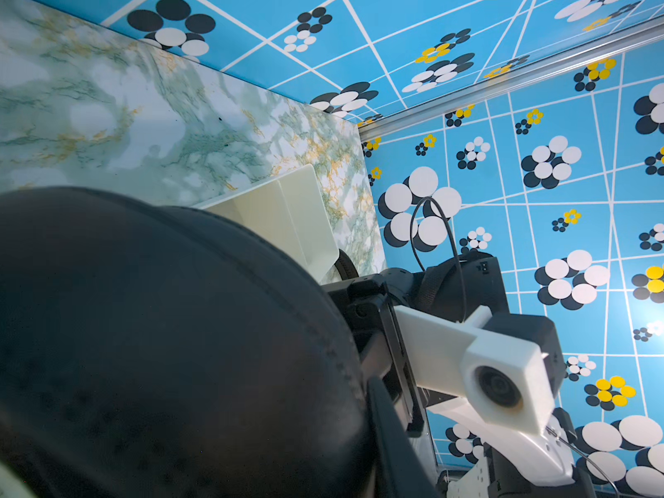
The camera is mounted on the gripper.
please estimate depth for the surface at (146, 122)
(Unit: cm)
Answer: Approx. 24.5 cm.
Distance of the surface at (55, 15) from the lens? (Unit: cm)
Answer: Approx. 19.4 cm.
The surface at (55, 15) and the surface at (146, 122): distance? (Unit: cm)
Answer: Approx. 7.8 cm.
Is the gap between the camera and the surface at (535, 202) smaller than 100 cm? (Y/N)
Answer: Y.
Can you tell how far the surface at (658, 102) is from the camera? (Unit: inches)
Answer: Approx. 21.3 in.
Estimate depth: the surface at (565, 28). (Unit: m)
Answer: Approx. 0.451 m.
